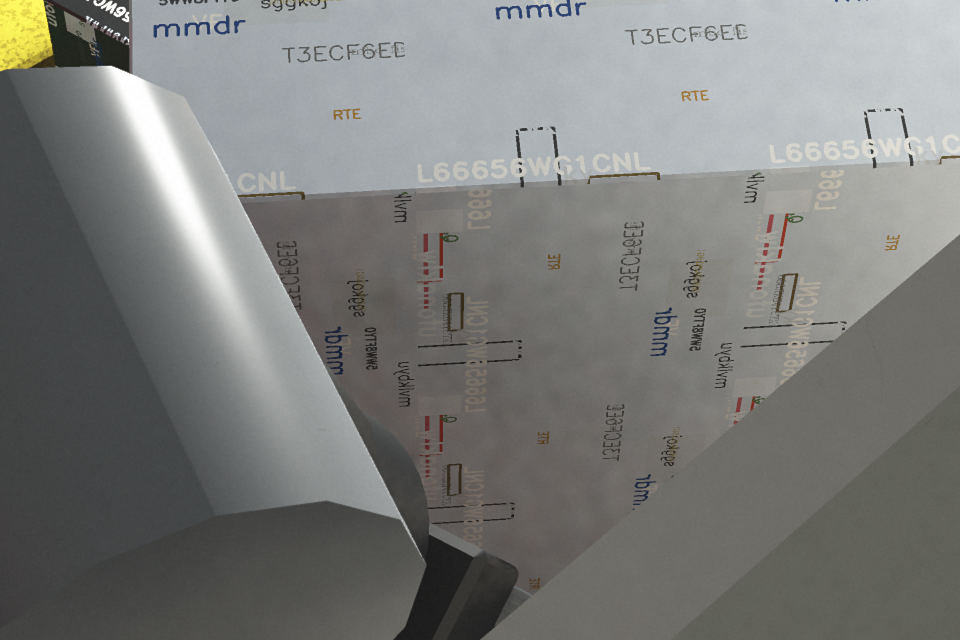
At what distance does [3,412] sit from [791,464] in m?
0.127

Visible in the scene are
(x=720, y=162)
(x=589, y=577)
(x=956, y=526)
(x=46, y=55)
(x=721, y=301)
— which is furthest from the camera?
(x=46, y=55)

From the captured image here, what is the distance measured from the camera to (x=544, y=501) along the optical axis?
70.7cm

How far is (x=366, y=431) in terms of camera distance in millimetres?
490

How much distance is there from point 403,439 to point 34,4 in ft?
1.073

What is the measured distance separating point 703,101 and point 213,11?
0.368ft

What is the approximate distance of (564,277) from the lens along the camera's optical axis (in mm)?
621

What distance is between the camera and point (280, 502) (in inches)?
15.23

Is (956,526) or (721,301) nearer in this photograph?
(956,526)

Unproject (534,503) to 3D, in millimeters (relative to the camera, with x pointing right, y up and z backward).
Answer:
(14, -47, -707)

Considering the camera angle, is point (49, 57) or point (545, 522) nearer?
point (545, 522)

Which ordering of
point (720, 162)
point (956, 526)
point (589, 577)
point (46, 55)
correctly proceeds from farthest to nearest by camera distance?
point (46, 55) → point (720, 162) → point (956, 526) → point (589, 577)

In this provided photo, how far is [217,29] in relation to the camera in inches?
24.14

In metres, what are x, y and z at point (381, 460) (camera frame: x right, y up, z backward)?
(-0.018, -0.026, -0.512)

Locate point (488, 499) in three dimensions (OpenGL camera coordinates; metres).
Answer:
(0.002, -0.046, -0.703)

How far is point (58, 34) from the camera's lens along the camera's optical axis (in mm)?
808

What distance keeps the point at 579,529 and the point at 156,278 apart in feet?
1.078

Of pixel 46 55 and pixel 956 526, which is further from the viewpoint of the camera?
pixel 46 55

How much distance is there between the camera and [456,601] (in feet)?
1.768

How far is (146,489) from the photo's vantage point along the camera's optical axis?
0.383m

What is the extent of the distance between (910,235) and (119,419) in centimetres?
27.5

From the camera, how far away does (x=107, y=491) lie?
0.382m

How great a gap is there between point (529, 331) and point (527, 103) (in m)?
0.062
